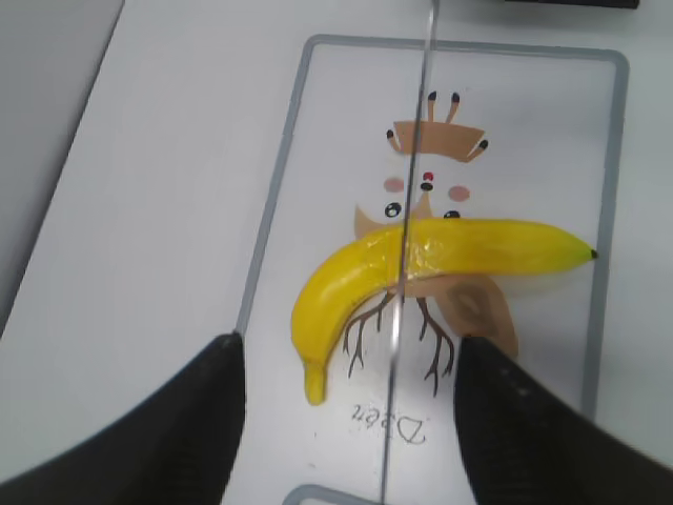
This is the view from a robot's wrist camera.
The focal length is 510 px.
does the camera sit more than 1 meter from the spot at pixel (48,160)
Reply YES or NO.
NO
Tell me how far into the scene the spot at pixel (386,277) sits, measured from the camera.
About 0.303 meters
Estimate how far from the lens the spot at pixel (496,200) is.
About 0.332 meters
Which one is closer to the lens, the spot at pixel (633,444) or the spot at pixel (444,217), in this image?
The spot at pixel (633,444)
Which one is deeper in the image, the spot at pixel (72,61) or the spot at pixel (472,270)?
The spot at pixel (72,61)
